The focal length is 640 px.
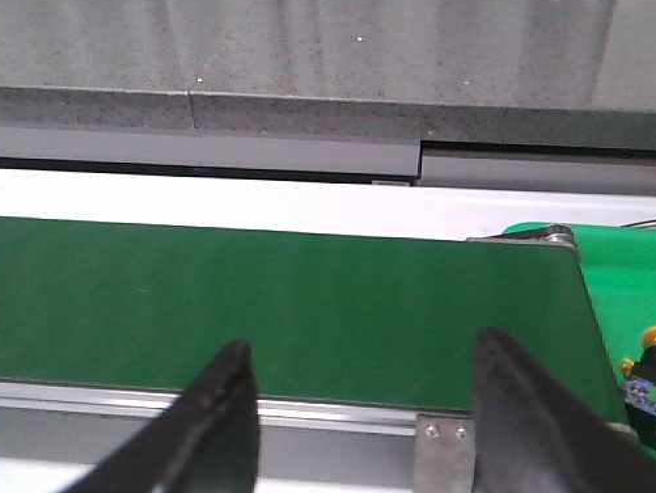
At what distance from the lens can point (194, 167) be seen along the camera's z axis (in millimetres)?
680

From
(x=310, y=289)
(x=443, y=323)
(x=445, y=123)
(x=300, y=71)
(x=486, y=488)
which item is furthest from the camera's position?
(x=300, y=71)

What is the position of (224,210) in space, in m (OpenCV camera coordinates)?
(-0.100, -0.035, 0.625)

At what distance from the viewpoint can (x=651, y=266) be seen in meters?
0.524

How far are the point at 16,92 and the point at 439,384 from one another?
508mm

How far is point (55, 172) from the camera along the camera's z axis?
2.243 ft

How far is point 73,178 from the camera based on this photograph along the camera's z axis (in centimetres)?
67.3

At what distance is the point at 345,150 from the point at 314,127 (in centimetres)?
4.5

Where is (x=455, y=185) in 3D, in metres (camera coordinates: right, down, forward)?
(0.132, -0.063, 0.656)

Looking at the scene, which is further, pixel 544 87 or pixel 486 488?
pixel 544 87

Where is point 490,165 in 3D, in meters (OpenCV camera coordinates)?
(0.164, -0.081, 0.636)

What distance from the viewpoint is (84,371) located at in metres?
0.380

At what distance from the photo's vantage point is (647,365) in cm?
41.2

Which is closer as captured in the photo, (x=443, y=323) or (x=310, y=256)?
(x=443, y=323)

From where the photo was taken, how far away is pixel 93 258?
460mm

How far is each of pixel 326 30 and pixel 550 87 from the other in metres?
0.272

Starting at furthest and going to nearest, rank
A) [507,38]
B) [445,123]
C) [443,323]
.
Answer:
[507,38], [445,123], [443,323]

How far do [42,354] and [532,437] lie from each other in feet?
1.203

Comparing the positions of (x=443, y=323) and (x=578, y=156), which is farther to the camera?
(x=578, y=156)

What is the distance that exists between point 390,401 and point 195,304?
14.4 centimetres

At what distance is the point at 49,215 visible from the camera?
2.043ft

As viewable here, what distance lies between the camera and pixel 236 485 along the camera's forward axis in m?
0.098

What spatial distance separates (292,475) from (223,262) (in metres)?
0.145
